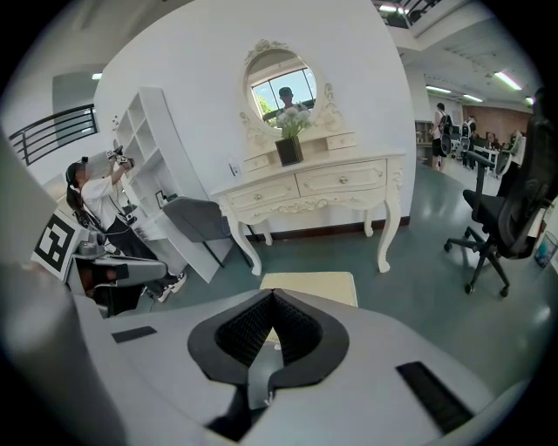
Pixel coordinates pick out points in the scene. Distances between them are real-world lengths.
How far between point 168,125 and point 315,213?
1574 mm

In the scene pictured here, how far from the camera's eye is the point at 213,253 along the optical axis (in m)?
1.169

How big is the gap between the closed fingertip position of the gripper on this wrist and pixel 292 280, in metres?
0.410

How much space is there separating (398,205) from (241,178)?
0.848 m

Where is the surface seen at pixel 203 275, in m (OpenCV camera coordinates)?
(-0.694, 0.497, 1.115)

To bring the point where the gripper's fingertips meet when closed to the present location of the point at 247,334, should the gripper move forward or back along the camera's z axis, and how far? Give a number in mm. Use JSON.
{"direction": "back", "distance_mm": 33}

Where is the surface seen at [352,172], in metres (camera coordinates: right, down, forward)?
(0.308, -0.205, 0.480)

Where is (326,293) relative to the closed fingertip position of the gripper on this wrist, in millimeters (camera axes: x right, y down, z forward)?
(171, 180, 291)

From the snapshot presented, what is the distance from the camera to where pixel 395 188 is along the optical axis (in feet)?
1.546

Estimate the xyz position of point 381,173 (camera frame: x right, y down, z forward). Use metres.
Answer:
(0.435, -0.207, 0.452)

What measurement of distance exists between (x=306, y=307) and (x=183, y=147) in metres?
1.531

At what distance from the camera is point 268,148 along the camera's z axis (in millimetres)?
860

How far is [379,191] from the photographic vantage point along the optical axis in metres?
0.493

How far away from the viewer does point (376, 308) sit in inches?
22.97

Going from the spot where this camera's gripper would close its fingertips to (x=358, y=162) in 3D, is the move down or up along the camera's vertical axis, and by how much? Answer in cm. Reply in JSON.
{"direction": "up", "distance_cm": 29.3}

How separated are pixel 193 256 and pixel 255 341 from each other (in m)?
1.227

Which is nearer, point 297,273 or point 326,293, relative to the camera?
point 326,293

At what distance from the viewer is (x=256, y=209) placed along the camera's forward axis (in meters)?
0.699

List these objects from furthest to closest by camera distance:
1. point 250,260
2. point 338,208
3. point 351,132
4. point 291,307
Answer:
point 250,260, point 338,208, point 351,132, point 291,307

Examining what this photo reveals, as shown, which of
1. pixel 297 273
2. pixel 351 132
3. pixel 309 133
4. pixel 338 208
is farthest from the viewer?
pixel 338 208

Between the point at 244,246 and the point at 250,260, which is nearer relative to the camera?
the point at 244,246

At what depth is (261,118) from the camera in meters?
0.776

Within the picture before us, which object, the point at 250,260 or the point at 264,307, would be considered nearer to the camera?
the point at 264,307

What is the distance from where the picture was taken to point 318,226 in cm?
118.8

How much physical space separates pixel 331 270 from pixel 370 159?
765 mm

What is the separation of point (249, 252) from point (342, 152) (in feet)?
2.781

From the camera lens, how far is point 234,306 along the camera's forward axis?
0.078 meters
